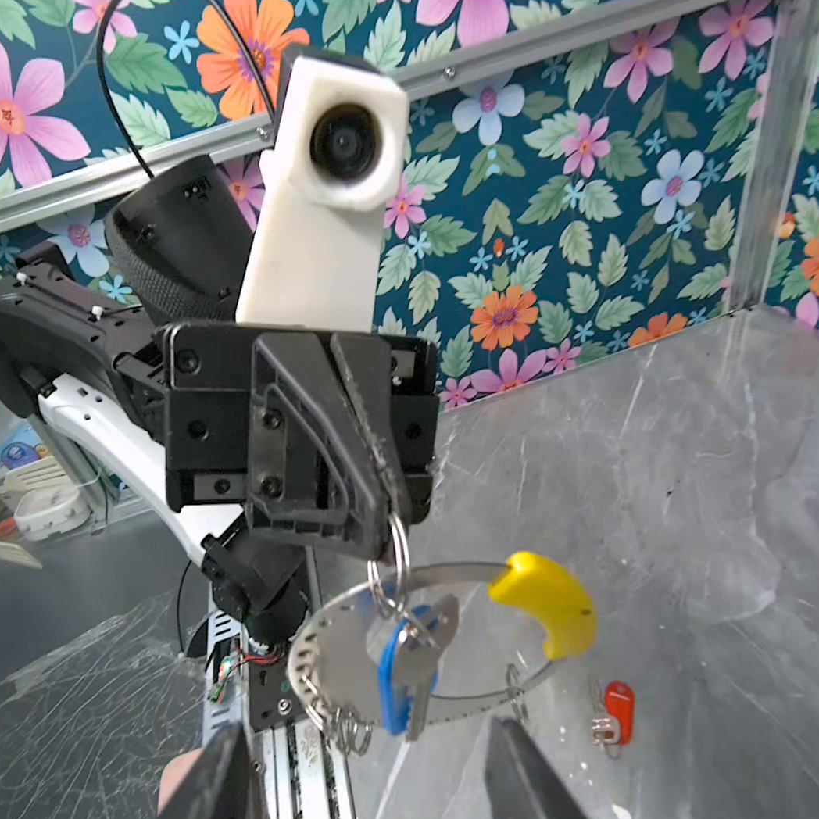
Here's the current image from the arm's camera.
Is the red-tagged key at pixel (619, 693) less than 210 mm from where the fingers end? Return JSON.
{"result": false}
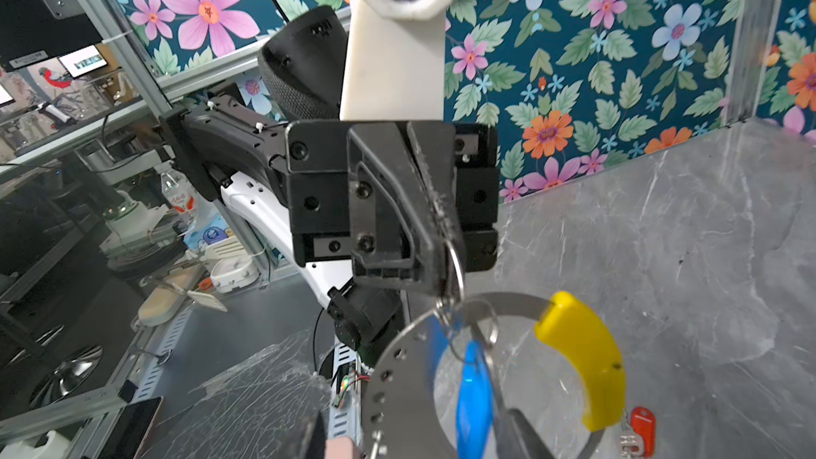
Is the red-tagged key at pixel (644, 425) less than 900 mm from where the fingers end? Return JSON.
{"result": true}
